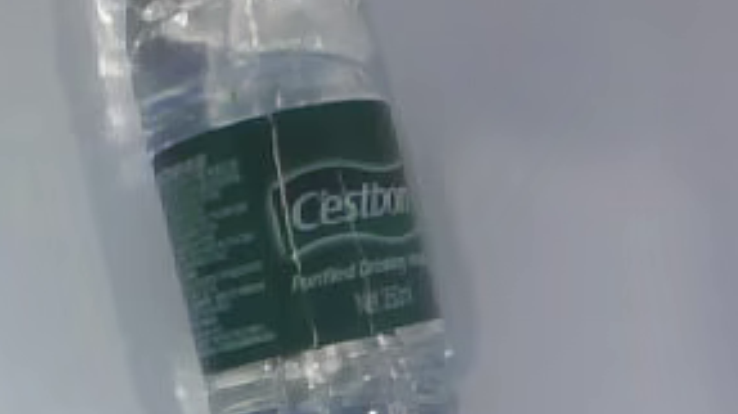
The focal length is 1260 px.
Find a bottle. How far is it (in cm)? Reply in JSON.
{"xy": [271, 142], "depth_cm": 27.9}
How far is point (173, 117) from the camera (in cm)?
29.1
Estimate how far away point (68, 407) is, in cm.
33.1
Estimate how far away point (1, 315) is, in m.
0.330
